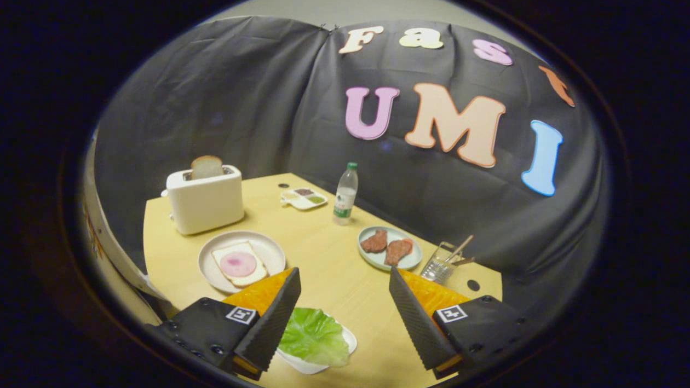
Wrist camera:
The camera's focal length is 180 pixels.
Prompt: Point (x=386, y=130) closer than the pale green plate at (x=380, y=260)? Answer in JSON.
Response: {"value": false}

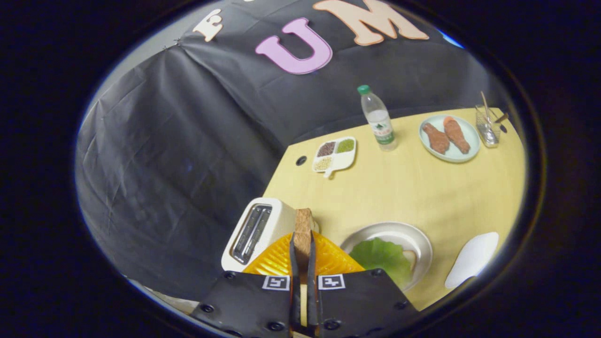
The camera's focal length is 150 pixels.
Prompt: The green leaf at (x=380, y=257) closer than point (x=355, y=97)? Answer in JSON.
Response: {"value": true}

